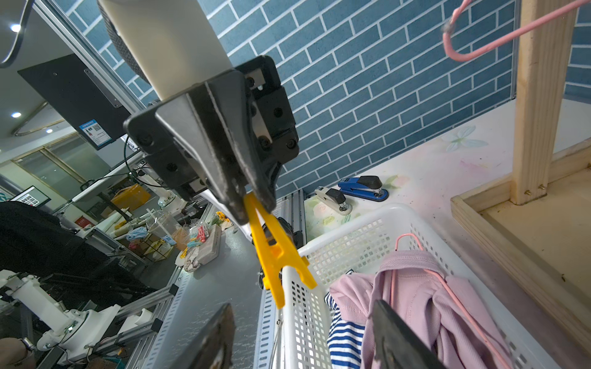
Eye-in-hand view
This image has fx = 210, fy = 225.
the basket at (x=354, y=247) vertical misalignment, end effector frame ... down 19.3 cm
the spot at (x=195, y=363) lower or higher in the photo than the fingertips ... lower
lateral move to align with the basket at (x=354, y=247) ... right 10.9 cm
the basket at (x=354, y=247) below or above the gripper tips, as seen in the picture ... above
